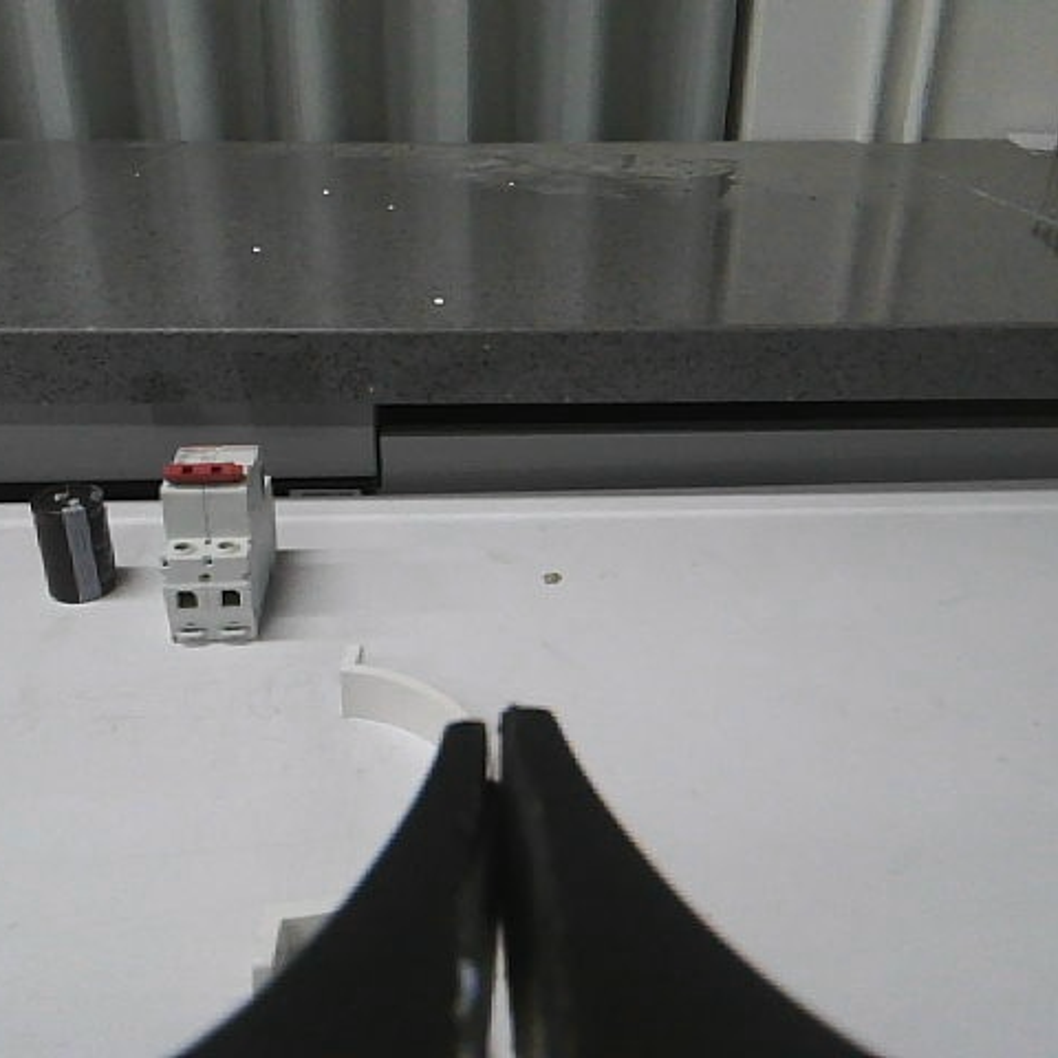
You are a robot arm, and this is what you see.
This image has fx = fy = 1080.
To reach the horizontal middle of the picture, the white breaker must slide right.
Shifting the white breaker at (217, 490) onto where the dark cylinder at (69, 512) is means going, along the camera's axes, 2.8 inches to the left, 0.4 inches down and 1.1 inches forward.
